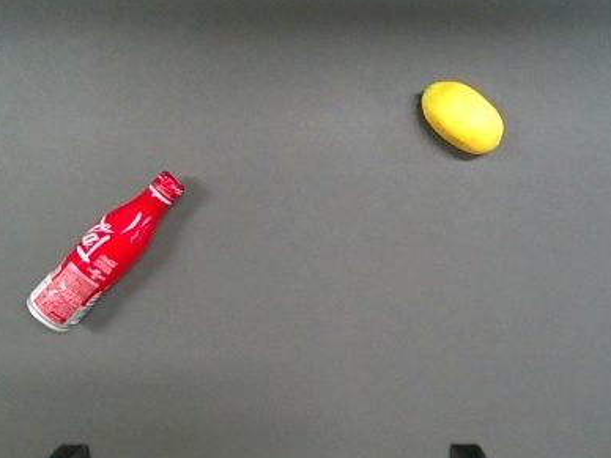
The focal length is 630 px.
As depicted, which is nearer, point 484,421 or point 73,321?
point 73,321

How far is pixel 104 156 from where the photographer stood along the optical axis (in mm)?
580

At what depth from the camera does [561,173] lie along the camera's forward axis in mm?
586

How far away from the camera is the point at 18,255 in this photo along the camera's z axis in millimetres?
587

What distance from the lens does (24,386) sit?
60.0cm

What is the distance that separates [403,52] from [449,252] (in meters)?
0.191

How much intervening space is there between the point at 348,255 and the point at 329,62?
181 millimetres

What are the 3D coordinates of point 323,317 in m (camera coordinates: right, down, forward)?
(0.017, 0.085, 0.598)

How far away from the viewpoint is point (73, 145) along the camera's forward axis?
58.0cm

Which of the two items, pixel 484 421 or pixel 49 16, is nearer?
pixel 49 16

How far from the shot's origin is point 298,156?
584mm

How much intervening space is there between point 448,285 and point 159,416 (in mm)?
307

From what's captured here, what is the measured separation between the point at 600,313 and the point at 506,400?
4.84 inches

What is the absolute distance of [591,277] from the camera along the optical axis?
23.51 inches

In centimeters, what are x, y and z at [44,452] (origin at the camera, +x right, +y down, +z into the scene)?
(-27.0, 23.2, 64.5)

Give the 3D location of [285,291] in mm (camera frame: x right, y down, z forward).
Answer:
(-19, 60, 595)

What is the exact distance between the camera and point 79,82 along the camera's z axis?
57.5cm

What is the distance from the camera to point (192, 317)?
1.956 feet

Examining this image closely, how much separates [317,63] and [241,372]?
0.301 m

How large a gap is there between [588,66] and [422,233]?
214 mm
